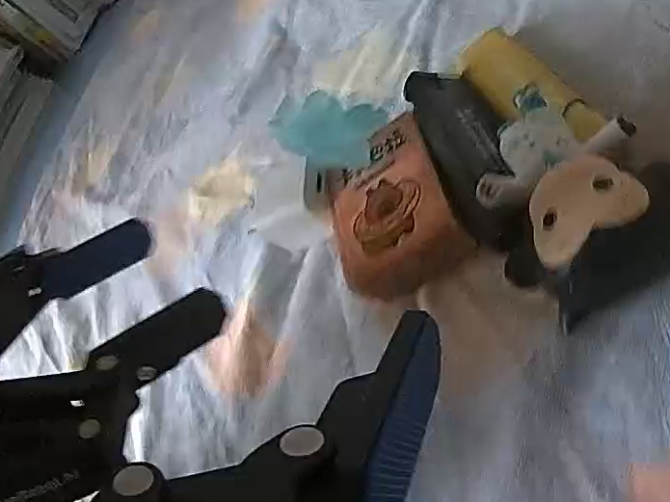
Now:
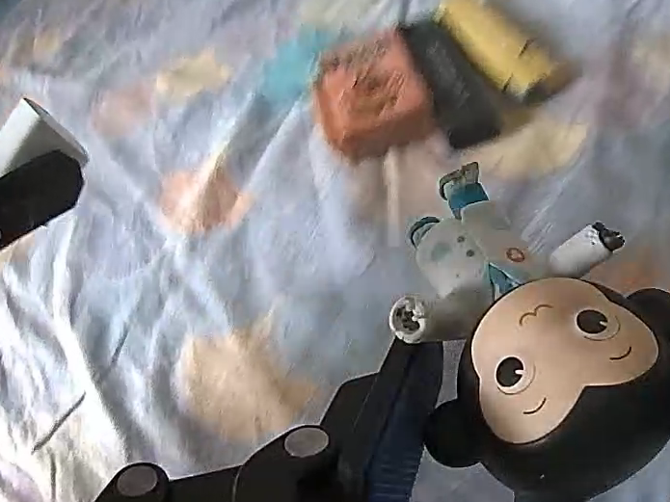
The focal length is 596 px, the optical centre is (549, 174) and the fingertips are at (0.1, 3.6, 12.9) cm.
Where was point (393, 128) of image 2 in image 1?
[418, 260]
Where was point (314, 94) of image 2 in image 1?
[331, 217]
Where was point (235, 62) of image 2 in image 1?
[257, 169]
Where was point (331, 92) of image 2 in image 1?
[343, 218]
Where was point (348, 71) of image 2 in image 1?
[358, 190]
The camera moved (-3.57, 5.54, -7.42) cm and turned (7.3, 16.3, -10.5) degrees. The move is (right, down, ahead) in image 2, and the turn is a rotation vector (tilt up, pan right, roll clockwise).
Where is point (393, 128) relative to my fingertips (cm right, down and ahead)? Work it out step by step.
Match in image 1: (418, 260)
Lens distortion: small
Corrected for the turn = (418, 260) rotated by (-7.3, -16.3, 10.5) degrees = (193, 308)
Disparity in x = 193 − 393 = -200 px
Pixels from centre = 193 − 549 = -356 px
Depth = (focal length × move right − pixels from centre × move ahead) ÷ disparity = (596 × (-3.57) − (-356) × (-7.42)) ÷ (-200) = (-2127.72 − 2641.52) ÷ (-200) = -4769.24 ÷ (-200) = 23.8 cm
Right of the camera ≈ -6.4 cm
Down from the camera ≈ -1.9 cm
From the fingertips = (right, down, depth) − fingertips = (-6.4, -1.9, 23.8) − (0.1, 3.6, 12.9) = (-6.5, -5.5, 10.9) cm
If I closed now, would that point be between the fingertips? no
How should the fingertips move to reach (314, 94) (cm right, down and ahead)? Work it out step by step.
Match in image 1: (331, 217)
Lens distortion: large, but it has little effect on this depth
Corrected for the turn = (331, 217) rotated by (-7.3, -16.3, 10.5) degrees = (92, 243)
Disparity in x = 92 − 314 = -222 px
Pixels from centre = 92 − 549 = -457 px
Depth = (focal length × move right − pixels from centre × move ahead) ÷ disparity = (596 × (-3.57) − (-457) × (-7.42)) ÷ (-222) = (-2127.72 − 3390.94) ÷ (-222) = -5518.66 ÷ (-222) = 24.9 cm
Right of the camera ≈ -10.5 cm
Down from the camera ≈ -3.5 cm
From the fingertips = (right, down, depth) − fingertips = (-10.5, -3.5, 24.9) − (0.1, 3.6, 12.9) = (-10.6, -7.1, 12.0) cm
If I closed now, would that point be between the fingertips? no
